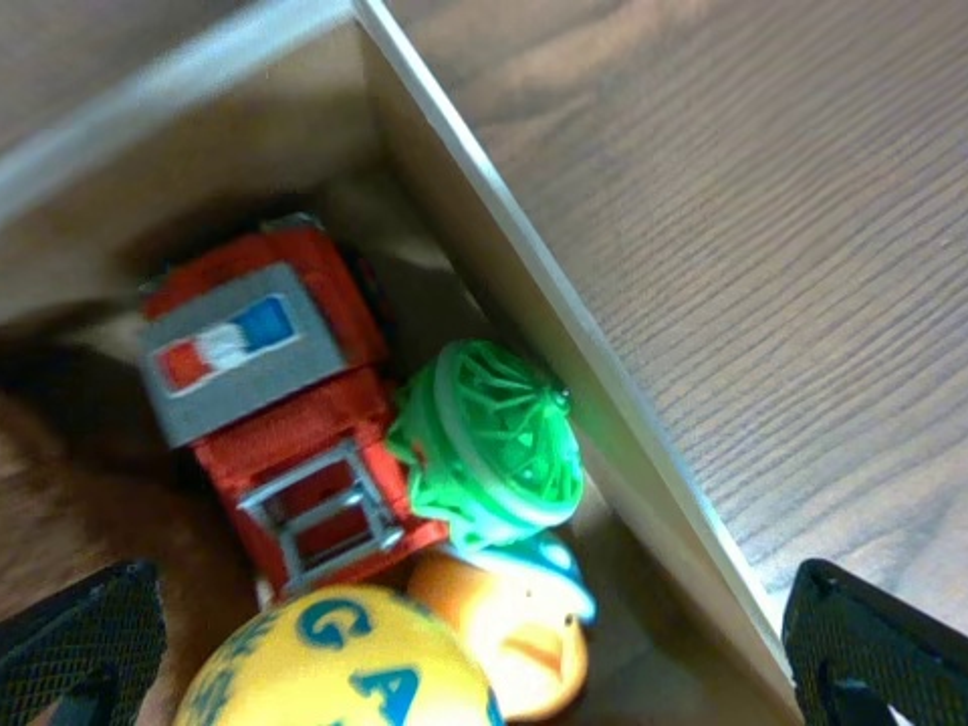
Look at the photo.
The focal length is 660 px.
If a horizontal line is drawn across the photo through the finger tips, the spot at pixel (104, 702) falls below it.
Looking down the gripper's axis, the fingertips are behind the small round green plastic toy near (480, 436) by 5.1 centimeters.
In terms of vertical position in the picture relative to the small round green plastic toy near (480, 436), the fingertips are further down.
